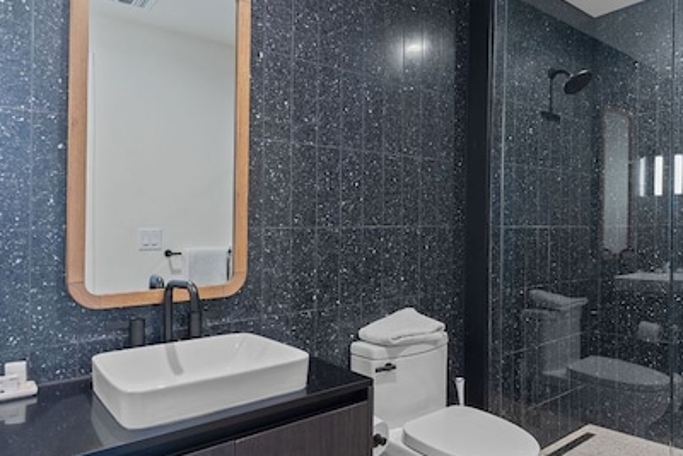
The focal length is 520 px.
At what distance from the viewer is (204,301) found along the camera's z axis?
69.7 inches

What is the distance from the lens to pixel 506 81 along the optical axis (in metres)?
2.48

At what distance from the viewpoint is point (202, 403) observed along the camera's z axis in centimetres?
125

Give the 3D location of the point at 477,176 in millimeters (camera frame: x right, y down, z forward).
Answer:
(674, -252, 2476)

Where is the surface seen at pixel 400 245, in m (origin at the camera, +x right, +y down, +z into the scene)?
(0.27, 0.07, 2.25)

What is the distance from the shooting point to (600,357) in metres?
2.50

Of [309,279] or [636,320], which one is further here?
[636,320]

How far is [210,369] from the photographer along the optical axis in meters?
1.65

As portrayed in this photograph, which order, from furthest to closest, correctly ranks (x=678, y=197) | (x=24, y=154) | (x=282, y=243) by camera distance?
(x=678, y=197) → (x=282, y=243) → (x=24, y=154)

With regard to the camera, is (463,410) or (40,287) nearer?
(40,287)

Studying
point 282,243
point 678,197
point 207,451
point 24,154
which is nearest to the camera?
point 207,451

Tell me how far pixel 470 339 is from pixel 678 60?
68.3 inches

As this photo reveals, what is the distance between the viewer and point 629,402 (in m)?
2.41

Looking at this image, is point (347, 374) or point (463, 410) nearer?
point (347, 374)

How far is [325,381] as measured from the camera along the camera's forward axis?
57.6 inches

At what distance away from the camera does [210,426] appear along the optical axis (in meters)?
1.21

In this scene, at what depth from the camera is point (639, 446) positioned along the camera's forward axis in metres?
2.33

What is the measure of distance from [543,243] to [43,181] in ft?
6.81

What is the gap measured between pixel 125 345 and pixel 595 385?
7.12 ft

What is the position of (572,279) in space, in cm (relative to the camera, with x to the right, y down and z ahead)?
(119, 26, 251)

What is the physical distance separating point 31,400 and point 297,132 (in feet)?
3.70

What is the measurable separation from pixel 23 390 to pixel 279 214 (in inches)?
34.5

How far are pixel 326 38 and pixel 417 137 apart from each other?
1.93 feet
